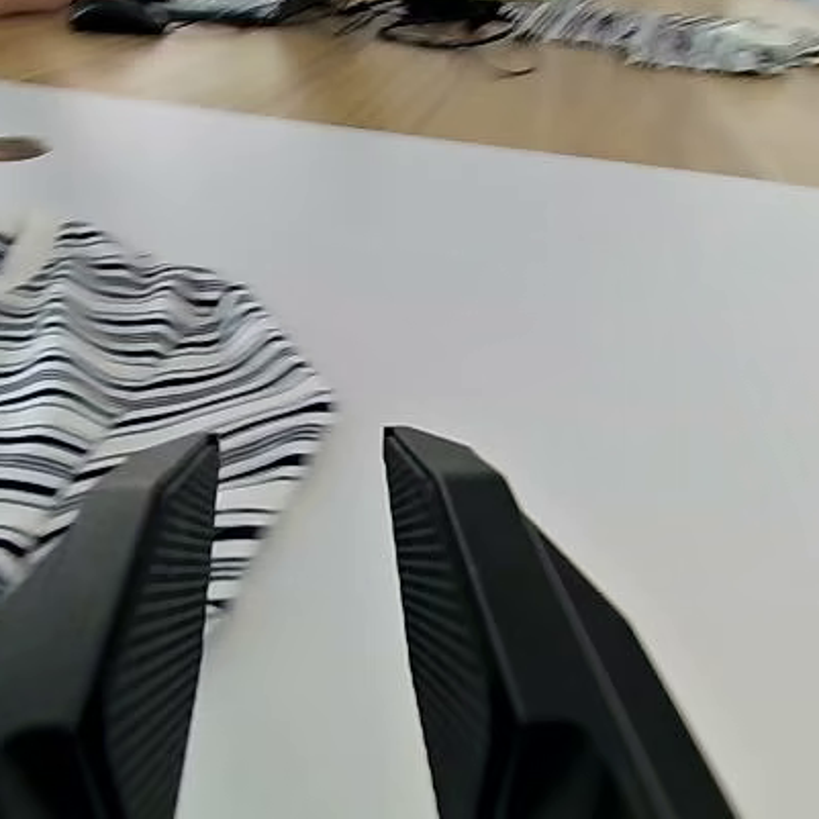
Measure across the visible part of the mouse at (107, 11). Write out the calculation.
Actual size ~ 7.9 cm
Edges: (70, 11), (152, 11)
Size in pixels = 152 - 70 = 82 px
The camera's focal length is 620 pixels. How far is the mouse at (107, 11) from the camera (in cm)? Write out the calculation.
Depth = focal length * actual size / size in pixels = 620 * 7.9 / 82 = 59.7 cm
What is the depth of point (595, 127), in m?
0.428
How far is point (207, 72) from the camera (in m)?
0.509
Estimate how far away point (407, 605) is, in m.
0.084
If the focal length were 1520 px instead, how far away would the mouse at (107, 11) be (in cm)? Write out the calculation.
Depth = focal length * actual size / size in pixels = 1520 * 7.9 / 82 = 146.4 cm
